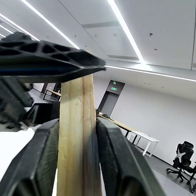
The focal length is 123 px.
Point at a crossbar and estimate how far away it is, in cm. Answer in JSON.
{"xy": [76, 139], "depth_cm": 8.4}
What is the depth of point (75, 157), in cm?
8.1
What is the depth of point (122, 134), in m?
0.070
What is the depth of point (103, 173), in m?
0.074
